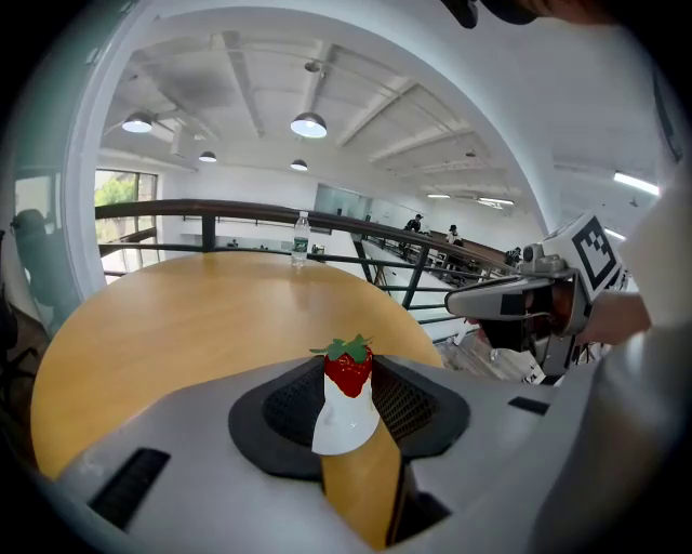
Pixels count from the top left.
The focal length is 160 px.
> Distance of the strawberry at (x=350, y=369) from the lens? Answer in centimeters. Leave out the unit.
10.5
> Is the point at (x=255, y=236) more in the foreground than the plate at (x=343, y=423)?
Nope.
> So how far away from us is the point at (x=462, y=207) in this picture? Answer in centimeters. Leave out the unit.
549.7
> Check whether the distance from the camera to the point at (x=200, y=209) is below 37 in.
Yep.
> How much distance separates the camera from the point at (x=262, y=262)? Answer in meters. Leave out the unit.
0.646
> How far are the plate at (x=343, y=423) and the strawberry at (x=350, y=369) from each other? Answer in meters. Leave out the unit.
0.147
